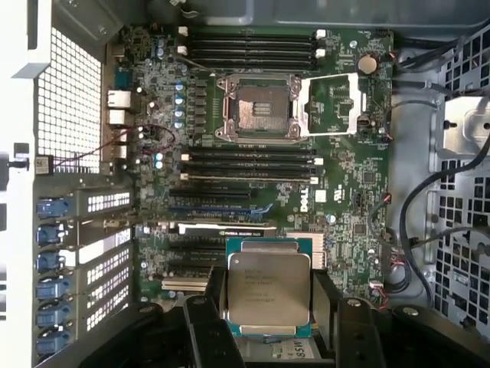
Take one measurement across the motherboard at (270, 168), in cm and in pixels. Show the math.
Real span ≈ 29.2 cm
Edges: (127, 166), (386, 170)
Span in the image = √((386 − 127)² + (170 − 166)²) = 259 px
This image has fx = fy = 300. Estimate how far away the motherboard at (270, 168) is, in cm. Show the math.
Distance from the camera = focal length × real span ÷ span in the image = 300 × 29.2 ÷ 259 = 33.8 cm
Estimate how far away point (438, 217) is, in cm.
34.7
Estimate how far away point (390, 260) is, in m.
0.336
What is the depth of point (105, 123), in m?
0.311
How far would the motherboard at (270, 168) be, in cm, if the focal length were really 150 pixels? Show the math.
Distance from the camera = focal length × real span ÷ span in the image = 150 × 29.2 ÷ 259 = 16.9 cm
